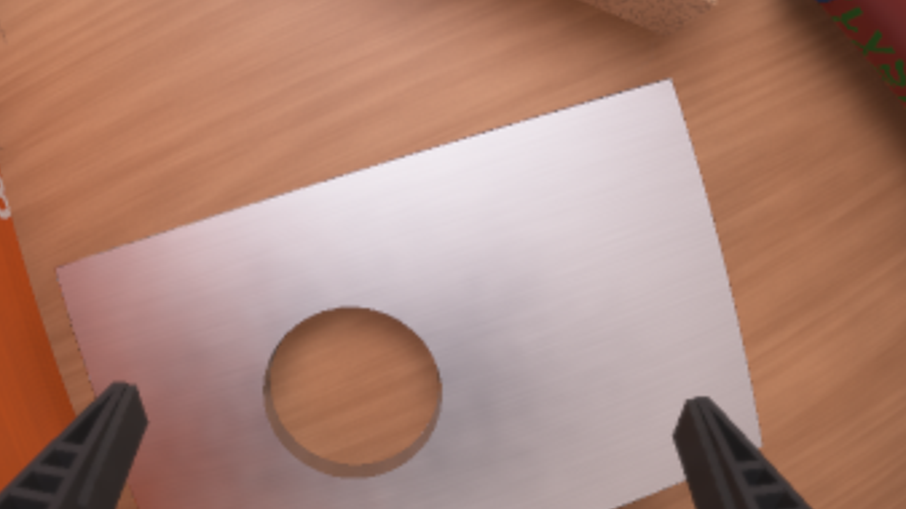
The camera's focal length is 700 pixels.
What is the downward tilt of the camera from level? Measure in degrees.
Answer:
84°
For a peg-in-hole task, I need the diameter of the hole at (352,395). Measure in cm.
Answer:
4.2 cm
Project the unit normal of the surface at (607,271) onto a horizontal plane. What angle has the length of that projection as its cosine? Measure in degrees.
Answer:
90°
